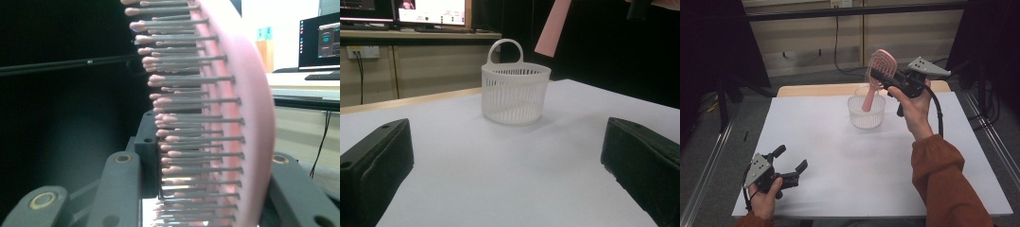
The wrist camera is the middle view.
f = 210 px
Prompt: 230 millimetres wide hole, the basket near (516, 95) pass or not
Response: yes

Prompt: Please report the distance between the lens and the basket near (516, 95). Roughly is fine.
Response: 34 centimetres

